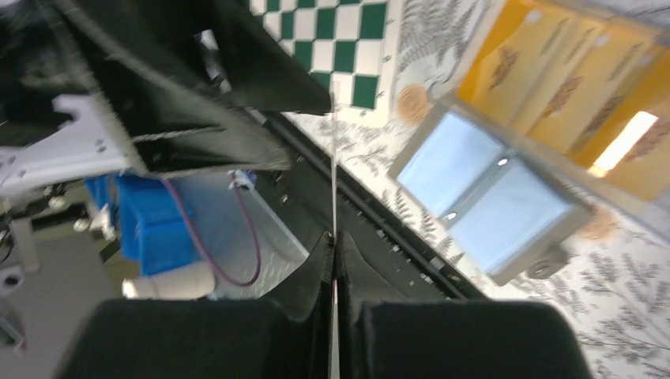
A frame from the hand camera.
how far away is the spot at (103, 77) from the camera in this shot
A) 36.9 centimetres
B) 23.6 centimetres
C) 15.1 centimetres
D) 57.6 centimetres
C
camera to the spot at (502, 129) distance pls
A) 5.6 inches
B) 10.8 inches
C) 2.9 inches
B
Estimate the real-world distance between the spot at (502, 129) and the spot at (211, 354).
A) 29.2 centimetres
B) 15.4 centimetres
A
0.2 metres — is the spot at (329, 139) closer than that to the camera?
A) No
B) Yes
A
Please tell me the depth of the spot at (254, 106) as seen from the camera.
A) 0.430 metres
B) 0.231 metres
B
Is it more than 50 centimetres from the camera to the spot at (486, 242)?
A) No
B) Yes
A
